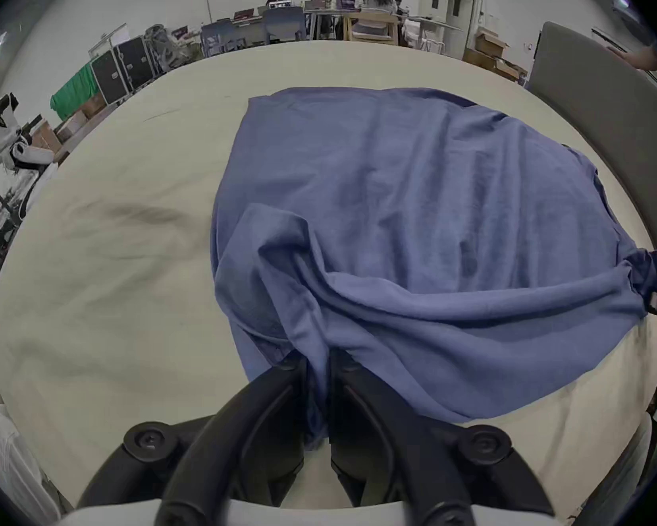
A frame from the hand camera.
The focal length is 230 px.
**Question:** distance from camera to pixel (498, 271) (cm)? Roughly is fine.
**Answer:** The camera is 18 centimeters from pixel (498, 271).

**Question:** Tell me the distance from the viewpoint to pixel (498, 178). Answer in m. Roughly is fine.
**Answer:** About 0.22 meters from the camera.

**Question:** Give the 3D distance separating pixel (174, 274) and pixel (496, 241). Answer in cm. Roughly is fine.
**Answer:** My estimate is 29 centimeters.

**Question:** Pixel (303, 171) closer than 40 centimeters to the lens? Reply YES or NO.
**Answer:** YES

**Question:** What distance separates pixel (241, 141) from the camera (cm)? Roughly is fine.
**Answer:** Pixel (241, 141) sits about 22 centimeters away.

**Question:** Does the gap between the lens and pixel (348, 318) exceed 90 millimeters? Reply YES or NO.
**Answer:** YES

